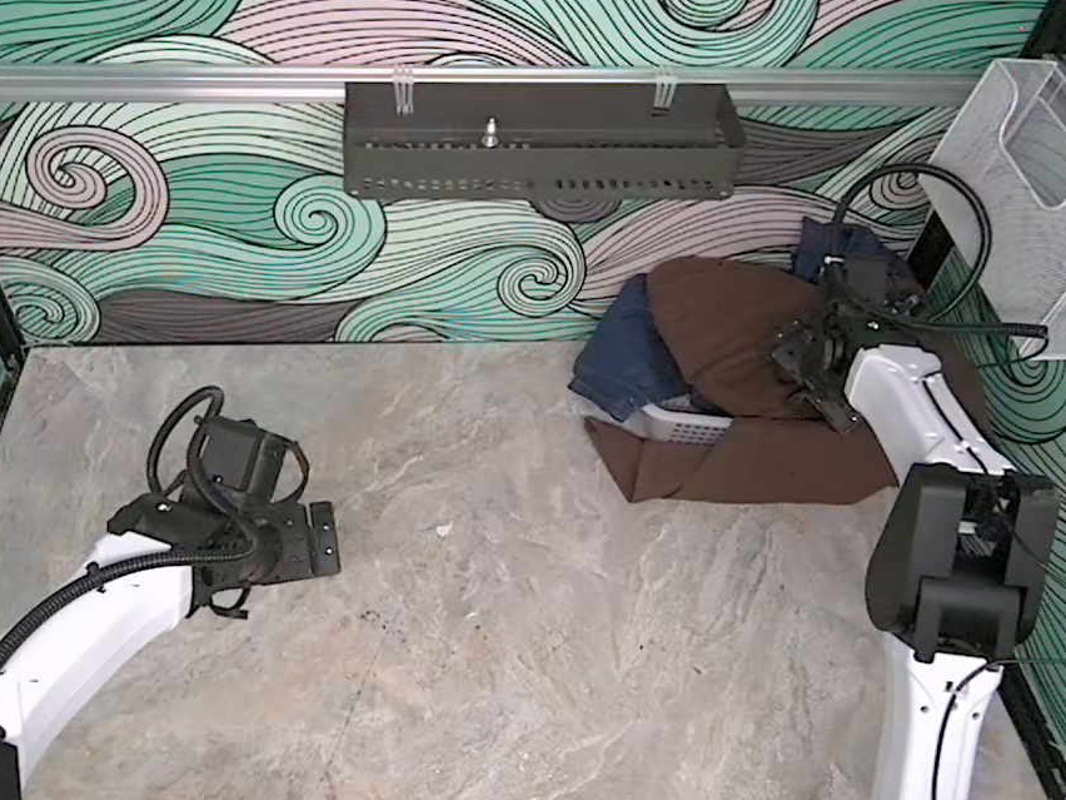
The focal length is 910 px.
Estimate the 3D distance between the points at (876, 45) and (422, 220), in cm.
53.3
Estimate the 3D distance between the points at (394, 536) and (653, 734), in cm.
34.9
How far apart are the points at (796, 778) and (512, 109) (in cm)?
73.6
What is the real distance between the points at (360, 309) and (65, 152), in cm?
41.7
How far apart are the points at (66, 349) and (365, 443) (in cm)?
45.1
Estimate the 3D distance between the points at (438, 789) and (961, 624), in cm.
47.2
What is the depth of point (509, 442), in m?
1.149
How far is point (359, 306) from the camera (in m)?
1.247
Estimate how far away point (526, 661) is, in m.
0.952
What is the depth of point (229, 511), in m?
0.670
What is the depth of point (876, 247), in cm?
114.2
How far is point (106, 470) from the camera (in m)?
1.112
